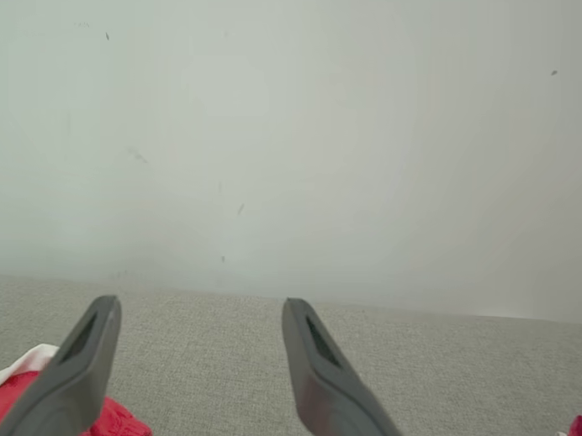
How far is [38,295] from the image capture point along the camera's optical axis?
391 millimetres

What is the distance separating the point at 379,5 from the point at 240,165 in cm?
25.7

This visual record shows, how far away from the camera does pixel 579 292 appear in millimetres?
692

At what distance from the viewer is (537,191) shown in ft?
2.036

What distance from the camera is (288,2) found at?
520 mm

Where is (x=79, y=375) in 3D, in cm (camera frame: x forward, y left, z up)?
(7.3, 4.1, -3.1)

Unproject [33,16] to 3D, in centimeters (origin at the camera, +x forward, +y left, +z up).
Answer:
(51.6, 34.7, 27.7)

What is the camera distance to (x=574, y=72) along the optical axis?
55.6 cm

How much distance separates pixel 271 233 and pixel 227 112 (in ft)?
0.651

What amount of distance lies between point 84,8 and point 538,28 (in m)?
0.548

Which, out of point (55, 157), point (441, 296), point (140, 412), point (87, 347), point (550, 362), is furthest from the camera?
point (441, 296)

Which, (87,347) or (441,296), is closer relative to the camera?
(87,347)

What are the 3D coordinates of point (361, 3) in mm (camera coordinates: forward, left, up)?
(522, -78, 249)

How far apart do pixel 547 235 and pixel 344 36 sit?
39.7 cm

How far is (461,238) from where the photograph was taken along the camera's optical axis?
0.655m

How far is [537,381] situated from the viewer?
35.2cm

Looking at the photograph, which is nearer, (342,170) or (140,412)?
(140,412)

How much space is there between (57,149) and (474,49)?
0.580 m

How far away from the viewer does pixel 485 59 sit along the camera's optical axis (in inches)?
21.63

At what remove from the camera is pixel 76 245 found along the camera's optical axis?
2.189 ft

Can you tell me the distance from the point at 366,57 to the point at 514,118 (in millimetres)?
199

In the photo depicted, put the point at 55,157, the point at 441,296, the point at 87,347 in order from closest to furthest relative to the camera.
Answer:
1. the point at 87,347
2. the point at 55,157
3. the point at 441,296

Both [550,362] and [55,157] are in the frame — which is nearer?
[550,362]
